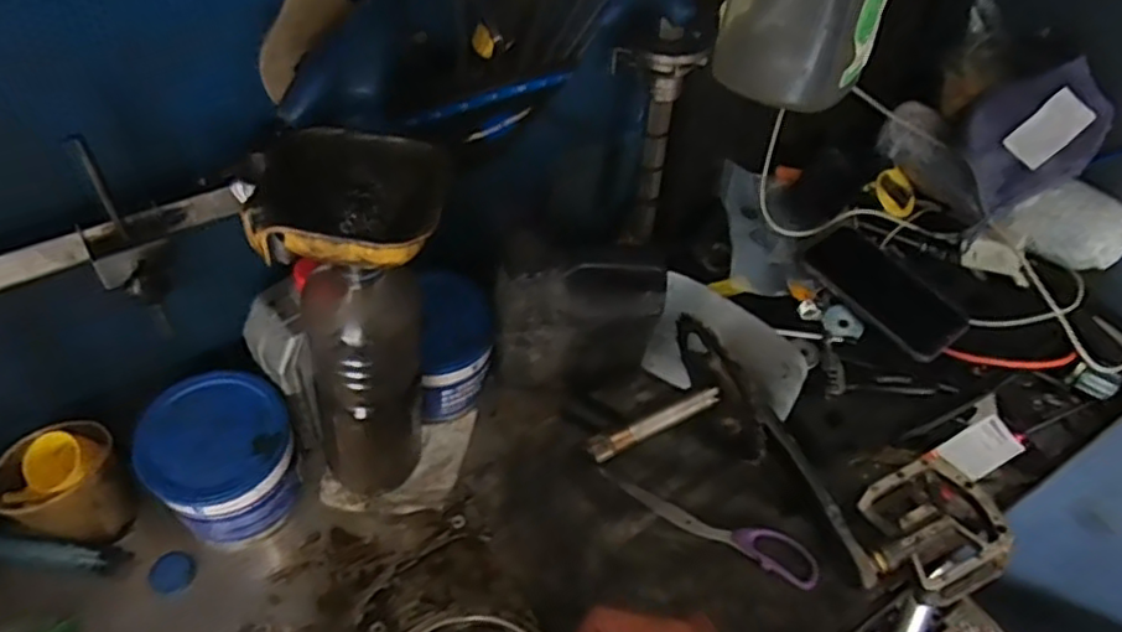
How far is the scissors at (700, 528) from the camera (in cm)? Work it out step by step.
Edge pixels: (597, 466), (818, 576)
True size across the view: about 20.7 cm
Size in the image = sqrt((818 - 597)^2 + (576 - 466)^2) = 247 px
Focal length: about 760 px
Depth = focal length * true size / size in the image = 760 * 20.7 / 247 = 63.7 cm
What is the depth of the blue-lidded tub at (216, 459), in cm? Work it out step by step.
Edge pixels: (219, 371), (219, 547)
True size across the view: about 13.5 cm
Size in the image = 547 - 371 = 176 px
Depth = focal length * true size / size in the image = 760 * 13.5 / 176 = 58.3 cm
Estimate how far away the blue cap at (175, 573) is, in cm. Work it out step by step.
Edge pixels: (148, 573), (196, 572)
True size across the view: about 3.6 cm
Size in the image = sqrt((196 - 148)^2 + (573 - 572)^2) = 48 px
Depth = focal length * true size / size in the image = 760 * 3.6 / 48 = 57.0 cm
